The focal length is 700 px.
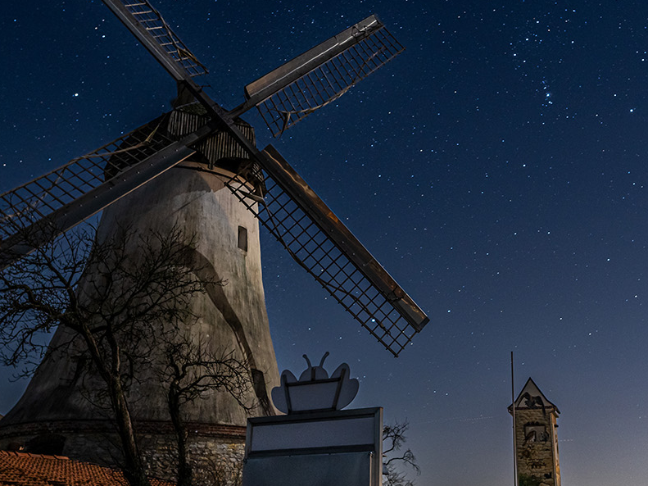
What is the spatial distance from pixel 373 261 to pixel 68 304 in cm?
833

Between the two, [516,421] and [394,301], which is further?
[516,421]

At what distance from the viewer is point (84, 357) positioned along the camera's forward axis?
52.7ft

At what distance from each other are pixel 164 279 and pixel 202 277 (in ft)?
14.3

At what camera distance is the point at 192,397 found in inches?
625

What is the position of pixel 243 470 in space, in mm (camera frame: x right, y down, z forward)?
(-1393, 4117, 13214)

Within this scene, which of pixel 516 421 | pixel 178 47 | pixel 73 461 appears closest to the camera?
pixel 73 461

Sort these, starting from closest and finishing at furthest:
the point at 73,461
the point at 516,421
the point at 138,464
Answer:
the point at 138,464
the point at 73,461
the point at 516,421

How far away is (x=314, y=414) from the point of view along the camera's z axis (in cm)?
1284

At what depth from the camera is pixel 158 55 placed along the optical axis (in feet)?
69.9

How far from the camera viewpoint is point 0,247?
1631 cm

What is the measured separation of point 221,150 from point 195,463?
347 inches

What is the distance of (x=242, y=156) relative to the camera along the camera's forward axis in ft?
70.9

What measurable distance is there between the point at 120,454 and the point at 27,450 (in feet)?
7.80

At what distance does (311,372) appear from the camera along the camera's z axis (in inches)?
519

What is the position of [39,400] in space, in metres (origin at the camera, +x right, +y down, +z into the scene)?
(-7.23, 4.02, 19.35)

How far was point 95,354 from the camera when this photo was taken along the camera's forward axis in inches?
515

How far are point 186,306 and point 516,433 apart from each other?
2993 centimetres

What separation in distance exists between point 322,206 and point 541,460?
1070 inches

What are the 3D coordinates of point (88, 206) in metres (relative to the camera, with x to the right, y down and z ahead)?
(-5.77, -0.93, 18.20)

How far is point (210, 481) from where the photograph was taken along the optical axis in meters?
18.2

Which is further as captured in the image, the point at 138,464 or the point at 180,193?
the point at 180,193
